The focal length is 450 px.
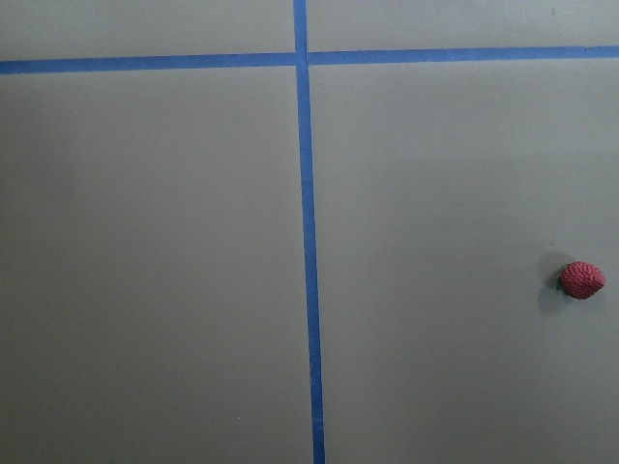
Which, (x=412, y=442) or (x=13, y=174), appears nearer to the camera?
(x=13, y=174)

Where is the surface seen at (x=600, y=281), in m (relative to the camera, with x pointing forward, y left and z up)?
(0.355, -0.230, -0.037)

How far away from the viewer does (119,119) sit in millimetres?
347

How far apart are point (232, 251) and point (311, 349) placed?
0.105 meters

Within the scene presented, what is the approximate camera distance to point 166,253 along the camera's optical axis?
36.0 centimetres

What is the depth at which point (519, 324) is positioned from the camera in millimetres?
387

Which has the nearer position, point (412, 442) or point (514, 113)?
point (514, 113)

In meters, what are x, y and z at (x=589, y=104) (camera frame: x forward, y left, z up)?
(0.370, -0.231, 0.107)

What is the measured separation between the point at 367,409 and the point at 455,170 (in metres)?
0.215

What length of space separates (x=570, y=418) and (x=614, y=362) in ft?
0.208

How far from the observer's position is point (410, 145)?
36.4 cm

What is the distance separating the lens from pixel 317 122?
35.7cm

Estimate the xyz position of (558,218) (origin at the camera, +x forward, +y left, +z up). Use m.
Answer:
(0.379, -0.210, 0.013)

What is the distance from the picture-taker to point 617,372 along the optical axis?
39.8cm

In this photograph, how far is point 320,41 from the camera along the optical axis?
350 mm

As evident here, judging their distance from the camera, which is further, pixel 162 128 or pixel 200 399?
pixel 200 399

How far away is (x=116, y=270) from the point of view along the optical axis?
14.14 inches

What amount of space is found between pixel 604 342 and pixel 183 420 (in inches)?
14.60

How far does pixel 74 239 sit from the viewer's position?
1.162 feet

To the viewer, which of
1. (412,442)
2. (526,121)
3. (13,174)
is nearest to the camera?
(13,174)

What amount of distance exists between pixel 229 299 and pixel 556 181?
0.947 ft

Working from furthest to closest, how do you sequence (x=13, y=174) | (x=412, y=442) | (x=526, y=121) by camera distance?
1. (x=412, y=442)
2. (x=526, y=121)
3. (x=13, y=174)

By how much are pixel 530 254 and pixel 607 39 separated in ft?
0.612
